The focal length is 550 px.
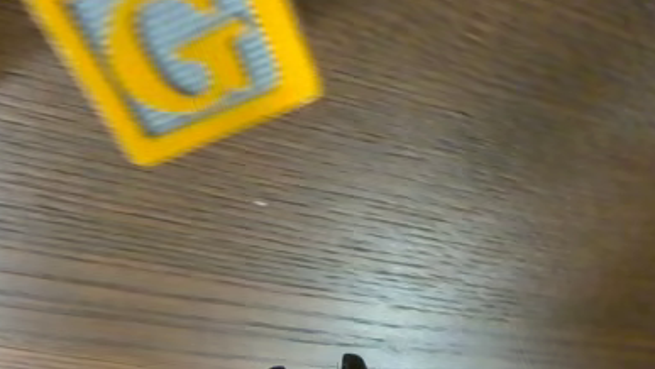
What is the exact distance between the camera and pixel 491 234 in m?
0.141

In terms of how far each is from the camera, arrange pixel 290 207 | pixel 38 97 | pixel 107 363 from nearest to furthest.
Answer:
1. pixel 38 97
2. pixel 290 207
3. pixel 107 363

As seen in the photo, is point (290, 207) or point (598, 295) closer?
point (290, 207)

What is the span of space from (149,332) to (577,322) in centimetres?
12.3

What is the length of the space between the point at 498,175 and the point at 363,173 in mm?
32

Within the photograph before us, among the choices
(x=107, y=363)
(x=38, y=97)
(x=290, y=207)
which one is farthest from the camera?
(x=107, y=363)

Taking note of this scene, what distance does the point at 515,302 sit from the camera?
0.155 m

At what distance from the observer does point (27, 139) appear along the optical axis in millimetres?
111

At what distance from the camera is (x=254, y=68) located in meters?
0.077

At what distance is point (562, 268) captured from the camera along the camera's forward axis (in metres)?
0.150

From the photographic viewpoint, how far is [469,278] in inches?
5.82

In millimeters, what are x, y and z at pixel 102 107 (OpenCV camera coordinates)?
(-32, -11, 77)

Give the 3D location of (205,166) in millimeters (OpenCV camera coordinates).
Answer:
(-27, -4, 120)

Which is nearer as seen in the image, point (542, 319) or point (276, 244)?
point (276, 244)

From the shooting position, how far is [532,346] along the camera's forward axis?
0.167m

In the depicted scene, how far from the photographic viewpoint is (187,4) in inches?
2.81

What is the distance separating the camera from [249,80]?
78mm

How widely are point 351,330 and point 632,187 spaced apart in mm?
81

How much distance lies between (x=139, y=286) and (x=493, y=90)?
0.096 meters

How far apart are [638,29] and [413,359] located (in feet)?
0.340

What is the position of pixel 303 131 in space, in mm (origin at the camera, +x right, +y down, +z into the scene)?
(-5, -11, 118)

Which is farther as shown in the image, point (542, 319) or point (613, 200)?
point (542, 319)
